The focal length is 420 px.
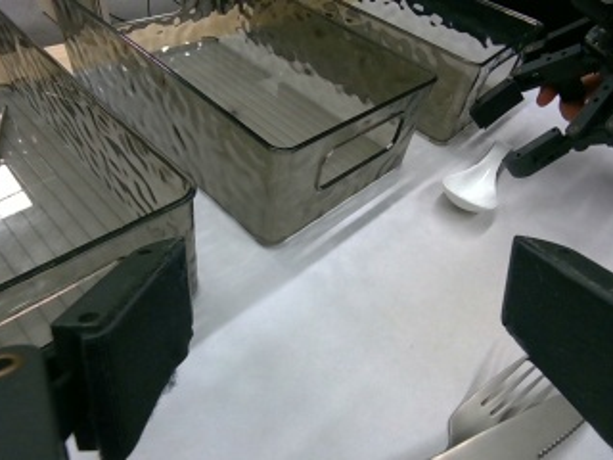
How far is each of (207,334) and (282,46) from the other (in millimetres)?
276

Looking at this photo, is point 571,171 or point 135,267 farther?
point 571,171

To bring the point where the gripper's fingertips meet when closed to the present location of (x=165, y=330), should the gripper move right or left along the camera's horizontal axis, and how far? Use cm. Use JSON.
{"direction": "left", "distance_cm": 4.0}

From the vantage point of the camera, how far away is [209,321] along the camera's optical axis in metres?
0.222

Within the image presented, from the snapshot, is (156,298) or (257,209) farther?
(257,209)

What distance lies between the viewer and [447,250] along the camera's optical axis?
281 mm

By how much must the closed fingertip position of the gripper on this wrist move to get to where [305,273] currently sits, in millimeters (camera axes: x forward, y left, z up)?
(139, 13, -18)

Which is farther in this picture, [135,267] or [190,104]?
[190,104]

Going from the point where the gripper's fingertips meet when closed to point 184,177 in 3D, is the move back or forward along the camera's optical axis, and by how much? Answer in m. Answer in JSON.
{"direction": "forward", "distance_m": 0.070}

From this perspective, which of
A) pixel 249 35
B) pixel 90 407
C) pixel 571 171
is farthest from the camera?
pixel 249 35

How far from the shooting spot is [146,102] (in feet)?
0.928

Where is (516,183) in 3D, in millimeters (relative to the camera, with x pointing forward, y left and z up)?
(345, -177, 40)

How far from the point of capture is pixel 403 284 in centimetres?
25.6

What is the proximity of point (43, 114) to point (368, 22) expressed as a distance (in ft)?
0.871

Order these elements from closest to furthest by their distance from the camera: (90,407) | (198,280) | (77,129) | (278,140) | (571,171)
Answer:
(90,407) < (198,280) < (77,129) < (278,140) < (571,171)

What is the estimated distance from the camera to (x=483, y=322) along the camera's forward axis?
24.5 cm

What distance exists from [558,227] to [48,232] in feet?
1.152

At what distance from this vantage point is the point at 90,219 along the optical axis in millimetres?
254

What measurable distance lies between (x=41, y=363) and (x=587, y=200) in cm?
39.6

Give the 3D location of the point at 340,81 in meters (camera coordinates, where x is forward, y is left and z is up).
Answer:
(0.348, -0.028, 0.125)

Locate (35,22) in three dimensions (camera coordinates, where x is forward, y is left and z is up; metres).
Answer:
(0.352, 0.227, 0.175)

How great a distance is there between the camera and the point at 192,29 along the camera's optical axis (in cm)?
41.9

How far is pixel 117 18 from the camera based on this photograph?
36.5 cm

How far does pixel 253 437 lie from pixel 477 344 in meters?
0.134

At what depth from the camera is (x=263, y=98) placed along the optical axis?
37.4 centimetres

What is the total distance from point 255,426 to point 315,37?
0.977 ft

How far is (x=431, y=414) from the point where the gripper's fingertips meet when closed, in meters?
0.133
